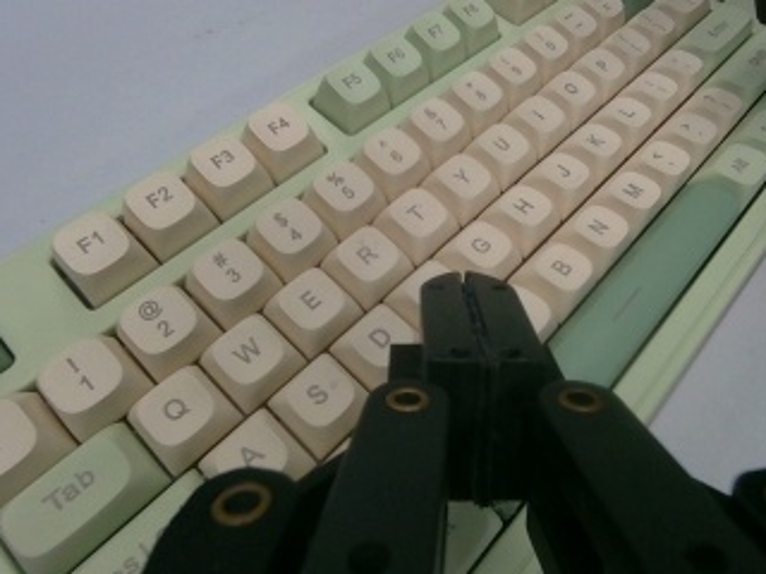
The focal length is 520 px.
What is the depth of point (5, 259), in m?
0.128
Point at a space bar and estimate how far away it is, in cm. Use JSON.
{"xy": [602, 336], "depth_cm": 12.7}
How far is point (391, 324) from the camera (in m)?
0.124
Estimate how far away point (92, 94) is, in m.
0.206
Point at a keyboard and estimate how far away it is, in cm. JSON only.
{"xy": [578, 149], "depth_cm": 16.0}
